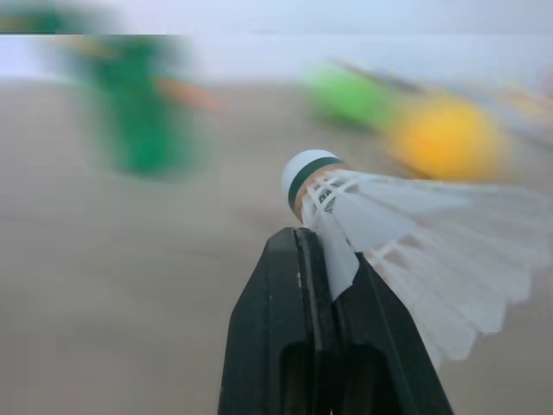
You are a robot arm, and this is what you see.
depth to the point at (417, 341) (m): 0.060
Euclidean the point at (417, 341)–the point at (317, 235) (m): 0.033
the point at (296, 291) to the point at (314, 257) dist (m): 0.011
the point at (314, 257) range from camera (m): 0.073
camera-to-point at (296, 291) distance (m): 0.064
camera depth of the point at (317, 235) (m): 0.084
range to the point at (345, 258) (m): 0.072
